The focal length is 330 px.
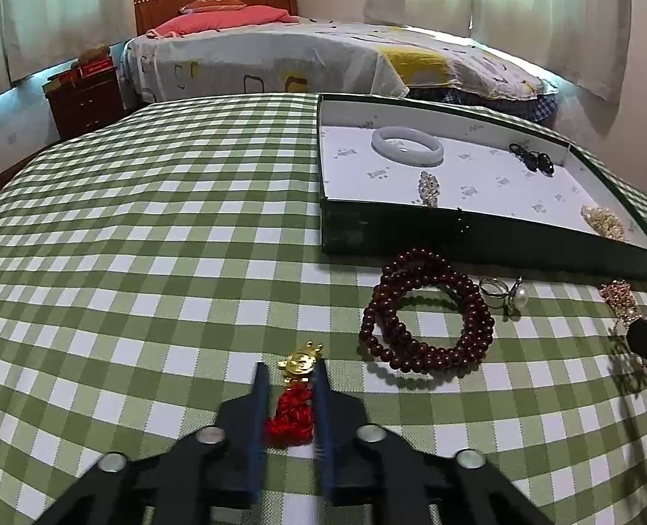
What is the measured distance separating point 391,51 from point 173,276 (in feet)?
1.895

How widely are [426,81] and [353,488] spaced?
71.8cm

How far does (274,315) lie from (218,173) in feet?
0.492

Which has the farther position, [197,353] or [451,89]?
[451,89]

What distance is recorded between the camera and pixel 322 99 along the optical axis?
0.307m

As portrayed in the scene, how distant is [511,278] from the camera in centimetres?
17.7

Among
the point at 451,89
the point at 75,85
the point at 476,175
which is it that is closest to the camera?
the point at 476,175

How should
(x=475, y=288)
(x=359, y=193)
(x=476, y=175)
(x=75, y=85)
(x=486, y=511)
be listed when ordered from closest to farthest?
(x=486, y=511)
(x=475, y=288)
(x=359, y=193)
(x=476, y=175)
(x=75, y=85)

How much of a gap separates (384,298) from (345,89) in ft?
1.848

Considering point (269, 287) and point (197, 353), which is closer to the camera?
point (197, 353)

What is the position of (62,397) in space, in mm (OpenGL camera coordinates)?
(-119, -60, -104)

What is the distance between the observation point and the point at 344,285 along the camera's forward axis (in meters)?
0.165

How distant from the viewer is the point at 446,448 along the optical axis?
0.106 meters

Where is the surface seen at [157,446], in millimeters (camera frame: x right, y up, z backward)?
(-63, -70, -98)

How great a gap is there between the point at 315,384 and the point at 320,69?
26.37 inches

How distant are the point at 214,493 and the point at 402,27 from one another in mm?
2278

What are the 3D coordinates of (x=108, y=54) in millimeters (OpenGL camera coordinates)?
(-1245, 1319, -1349)

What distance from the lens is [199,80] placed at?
97.3 centimetres

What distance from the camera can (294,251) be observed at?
182 mm

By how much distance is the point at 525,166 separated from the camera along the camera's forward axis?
306 millimetres

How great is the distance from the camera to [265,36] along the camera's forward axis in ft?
2.191

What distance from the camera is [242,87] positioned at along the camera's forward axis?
819mm
